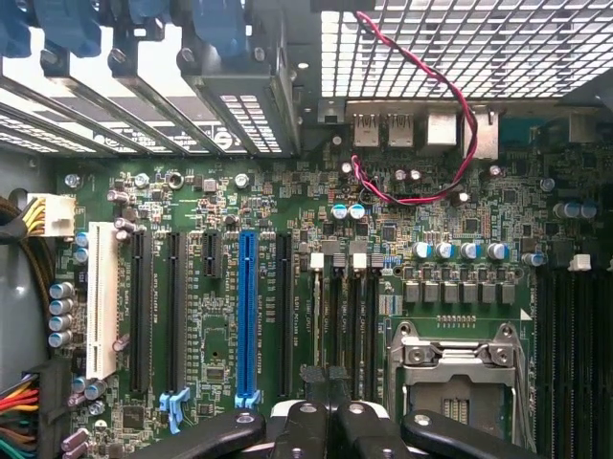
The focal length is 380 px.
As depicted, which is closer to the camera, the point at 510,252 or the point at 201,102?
the point at 201,102

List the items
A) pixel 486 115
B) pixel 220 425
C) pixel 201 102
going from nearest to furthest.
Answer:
1. pixel 220 425
2. pixel 201 102
3. pixel 486 115

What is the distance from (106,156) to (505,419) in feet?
0.88

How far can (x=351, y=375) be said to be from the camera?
21.0 cm

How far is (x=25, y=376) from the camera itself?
0.637ft

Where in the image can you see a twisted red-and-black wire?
(470, 120)

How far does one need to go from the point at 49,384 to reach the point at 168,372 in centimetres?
6.1

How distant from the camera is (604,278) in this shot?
199 millimetres

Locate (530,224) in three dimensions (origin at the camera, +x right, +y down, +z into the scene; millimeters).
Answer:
(125, -5, 209)

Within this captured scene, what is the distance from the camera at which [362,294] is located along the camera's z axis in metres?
0.21

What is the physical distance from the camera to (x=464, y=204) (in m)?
0.20

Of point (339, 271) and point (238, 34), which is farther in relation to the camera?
point (339, 271)

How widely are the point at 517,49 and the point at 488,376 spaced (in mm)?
160

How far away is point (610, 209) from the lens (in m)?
0.21

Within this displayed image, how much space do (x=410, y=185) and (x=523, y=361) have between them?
0.381ft

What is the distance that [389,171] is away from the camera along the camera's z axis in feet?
0.70

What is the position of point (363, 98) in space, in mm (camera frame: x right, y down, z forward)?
(28, -65, 180)

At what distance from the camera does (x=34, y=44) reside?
107 mm
